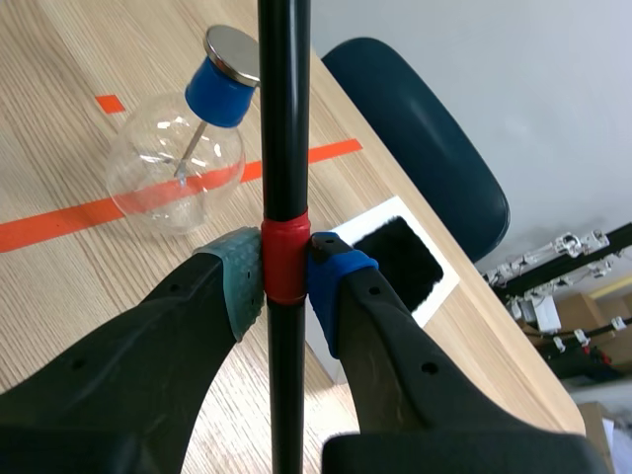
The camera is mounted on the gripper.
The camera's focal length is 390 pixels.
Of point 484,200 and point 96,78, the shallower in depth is point 96,78.
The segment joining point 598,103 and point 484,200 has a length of 99.4 cm.
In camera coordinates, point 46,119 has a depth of 30.3 cm.
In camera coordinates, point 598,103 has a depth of 126.7 cm.
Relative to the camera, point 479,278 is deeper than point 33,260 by 34.8 cm.
